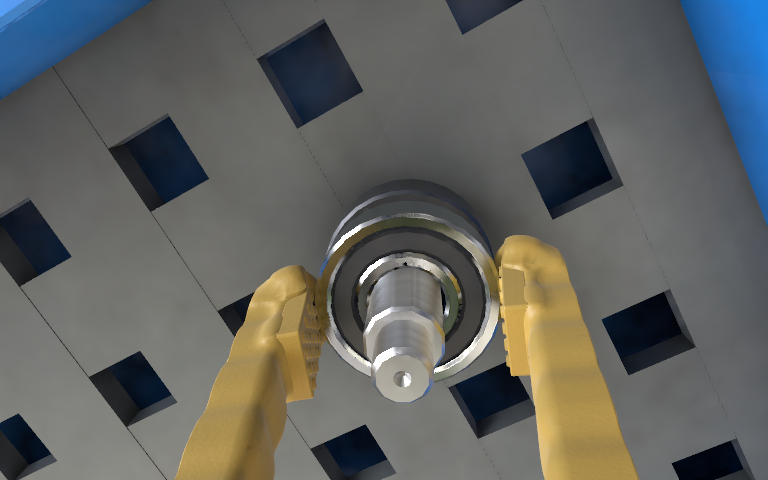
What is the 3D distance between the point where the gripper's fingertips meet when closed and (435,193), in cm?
3.3

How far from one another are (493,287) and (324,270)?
1.81 inches

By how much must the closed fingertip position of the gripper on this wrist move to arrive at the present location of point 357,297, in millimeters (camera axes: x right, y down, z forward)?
(-14, 0, -8)

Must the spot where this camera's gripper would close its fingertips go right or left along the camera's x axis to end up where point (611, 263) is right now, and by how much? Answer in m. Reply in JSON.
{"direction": "right", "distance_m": 0.070}

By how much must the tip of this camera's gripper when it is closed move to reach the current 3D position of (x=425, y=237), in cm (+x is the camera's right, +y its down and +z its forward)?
(0.4, -1.6, -1.3)

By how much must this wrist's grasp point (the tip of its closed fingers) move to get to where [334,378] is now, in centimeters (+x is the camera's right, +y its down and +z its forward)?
(-2.6, 3.6, 5.1)

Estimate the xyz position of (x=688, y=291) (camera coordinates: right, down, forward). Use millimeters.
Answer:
(104, 18, 205)

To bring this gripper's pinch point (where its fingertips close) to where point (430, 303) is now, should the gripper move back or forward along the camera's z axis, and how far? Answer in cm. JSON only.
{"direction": "back", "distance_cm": 2.6}

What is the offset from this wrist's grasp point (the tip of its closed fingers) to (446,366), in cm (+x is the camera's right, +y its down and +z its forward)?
(1.1, 2.0, -0.3)

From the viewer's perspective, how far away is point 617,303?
0.208 m

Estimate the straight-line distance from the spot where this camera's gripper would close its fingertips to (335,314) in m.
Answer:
0.022

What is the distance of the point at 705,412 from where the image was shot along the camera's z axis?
0.219 metres

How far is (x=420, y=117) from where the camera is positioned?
19.2 centimetres

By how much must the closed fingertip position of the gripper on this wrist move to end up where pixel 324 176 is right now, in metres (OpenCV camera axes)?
(-0.027, -0.037, 0.027)

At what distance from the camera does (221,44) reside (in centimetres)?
18.9

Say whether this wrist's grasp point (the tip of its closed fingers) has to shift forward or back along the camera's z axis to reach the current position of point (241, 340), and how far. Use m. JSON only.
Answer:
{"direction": "back", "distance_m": 0.031}

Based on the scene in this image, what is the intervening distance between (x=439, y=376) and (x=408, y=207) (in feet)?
0.161

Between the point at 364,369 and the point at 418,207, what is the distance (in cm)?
4.9

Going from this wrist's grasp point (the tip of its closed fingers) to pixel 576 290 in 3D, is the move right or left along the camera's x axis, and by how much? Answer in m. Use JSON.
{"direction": "right", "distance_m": 0.059}

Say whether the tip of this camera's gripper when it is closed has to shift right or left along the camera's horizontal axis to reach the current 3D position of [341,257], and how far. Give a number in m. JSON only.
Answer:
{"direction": "left", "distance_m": 0.019}
